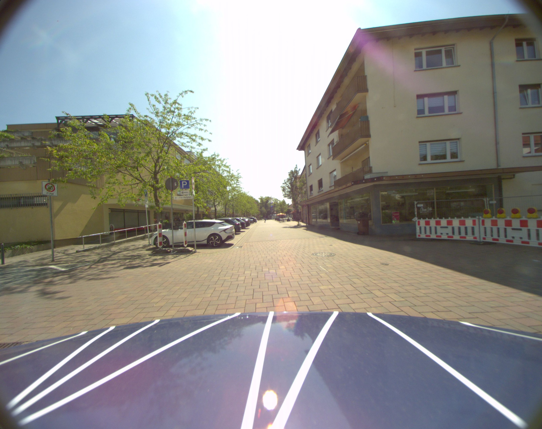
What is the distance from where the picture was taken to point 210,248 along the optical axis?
10.4 m

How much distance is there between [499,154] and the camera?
11.0m

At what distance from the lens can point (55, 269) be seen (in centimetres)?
745

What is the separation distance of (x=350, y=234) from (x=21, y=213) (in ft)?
69.2

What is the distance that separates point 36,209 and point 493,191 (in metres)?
27.4

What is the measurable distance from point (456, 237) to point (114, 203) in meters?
23.2

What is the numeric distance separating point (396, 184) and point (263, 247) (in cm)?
885

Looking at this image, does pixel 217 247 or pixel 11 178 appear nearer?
pixel 217 247

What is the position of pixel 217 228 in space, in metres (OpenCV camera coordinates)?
(-3.04, 0.65, 10.70)

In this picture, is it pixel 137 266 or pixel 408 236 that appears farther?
pixel 408 236

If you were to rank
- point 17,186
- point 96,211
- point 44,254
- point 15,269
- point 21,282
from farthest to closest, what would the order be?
point 96,211 > point 17,186 > point 44,254 > point 15,269 > point 21,282

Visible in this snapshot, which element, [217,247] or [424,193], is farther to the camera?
[424,193]

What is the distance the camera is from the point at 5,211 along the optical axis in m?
11.7

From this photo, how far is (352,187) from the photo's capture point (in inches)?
452

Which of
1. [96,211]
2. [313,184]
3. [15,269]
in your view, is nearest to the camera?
[15,269]

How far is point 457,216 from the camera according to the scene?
1267 centimetres

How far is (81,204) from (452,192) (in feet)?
84.3

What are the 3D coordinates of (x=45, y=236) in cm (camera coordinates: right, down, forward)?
(-1396, 123, 1172)

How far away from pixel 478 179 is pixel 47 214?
2605 cm

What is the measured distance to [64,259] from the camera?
9350mm

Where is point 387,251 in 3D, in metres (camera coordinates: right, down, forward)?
(4.61, 1.40, 7.59)

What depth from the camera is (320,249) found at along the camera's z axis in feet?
29.3

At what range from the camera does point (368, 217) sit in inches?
694
